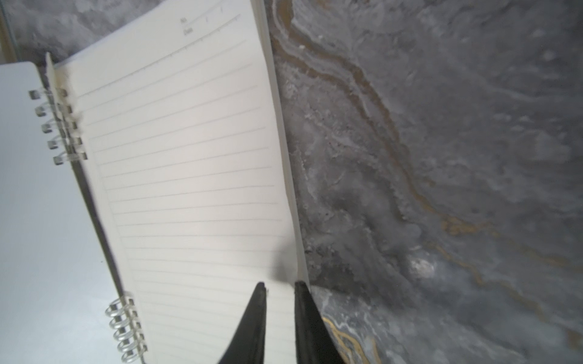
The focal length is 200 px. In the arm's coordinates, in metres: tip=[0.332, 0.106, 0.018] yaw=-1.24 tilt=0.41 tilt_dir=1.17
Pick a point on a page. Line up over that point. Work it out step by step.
Page: pixel (168, 87)
Where the gripper would land: (291, 278)
Error right in the image ≈ -0.062 m
Error up in the image ≈ 0.089 m
Image right, in the arm's axes = (cos(yaw), sin(yaw)) = (cos(-1.24), sin(-1.24)) = (0.325, -0.946)
Image up, in the arm's axes = (-sin(yaw), cos(yaw)) = (0.946, 0.325)
Move = error right * image right + error up * image up = -0.062 * (0.325, -0.946) + 0.089 * (0.946, 0.325) = (0.064, 0.088) m
Target = tip + move = (0.332, 0.106) + (0.064, 0.088) = (0.396, 0.194) m
Length of the move = sqrt(0.064^2 + 0.088^2) = 0.109 m
Lined up to begin with (within 0.02 m)? 0.109 >= 0.02, so no
